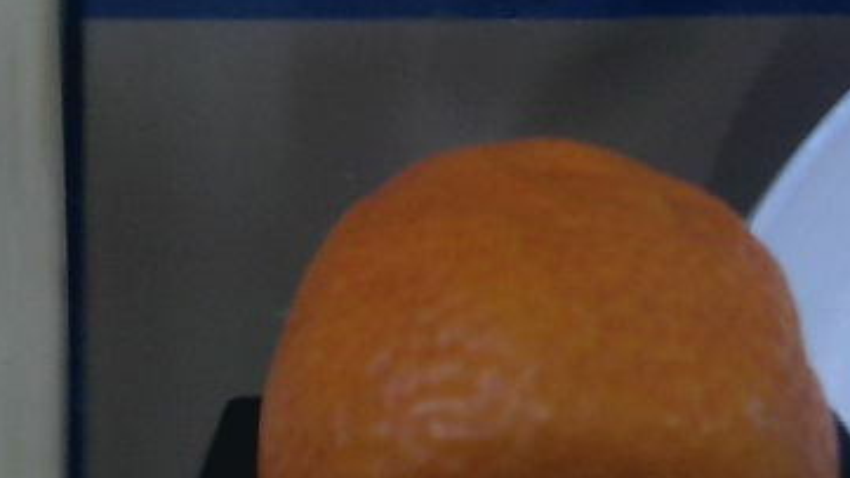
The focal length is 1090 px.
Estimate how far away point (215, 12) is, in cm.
22.9
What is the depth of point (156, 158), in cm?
23.6
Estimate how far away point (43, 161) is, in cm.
22.7
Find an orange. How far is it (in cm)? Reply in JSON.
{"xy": [552, 436], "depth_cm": 10.8}
